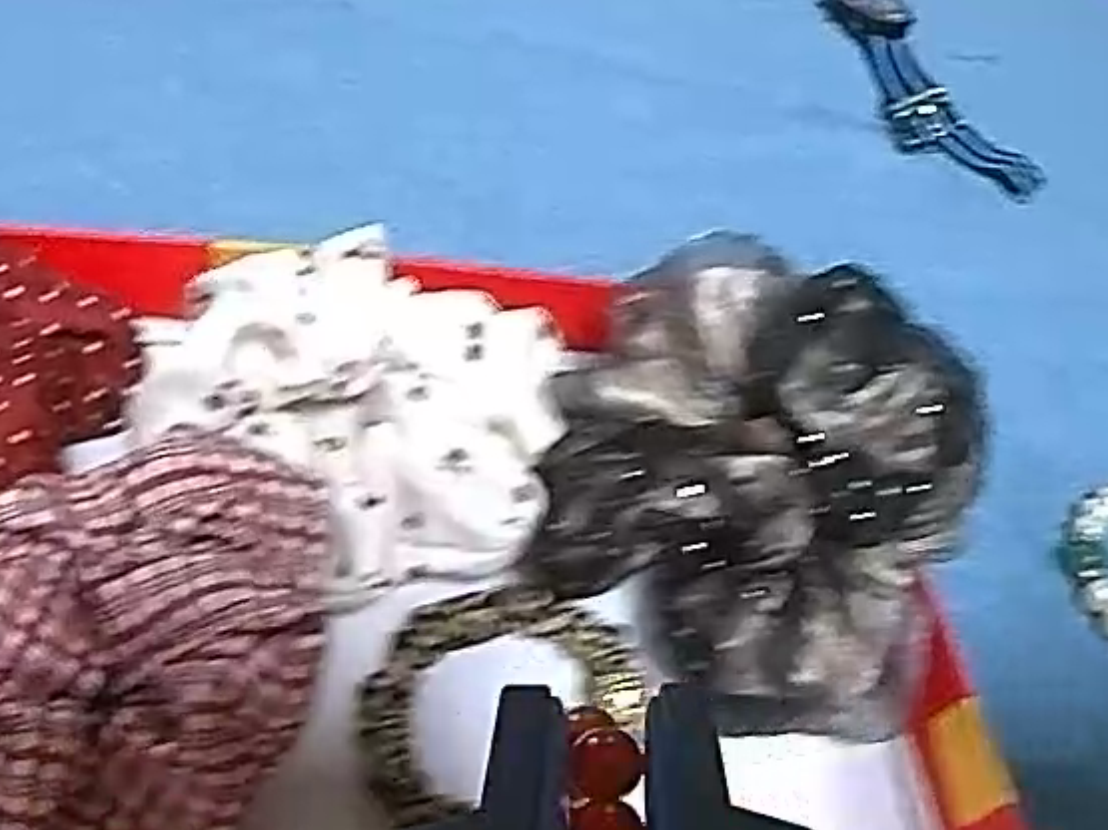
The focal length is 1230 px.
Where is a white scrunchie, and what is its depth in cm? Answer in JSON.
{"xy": [412, 398], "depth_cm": 24.3}
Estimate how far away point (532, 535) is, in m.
0.236
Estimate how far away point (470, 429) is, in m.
0.241
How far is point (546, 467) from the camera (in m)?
0.243
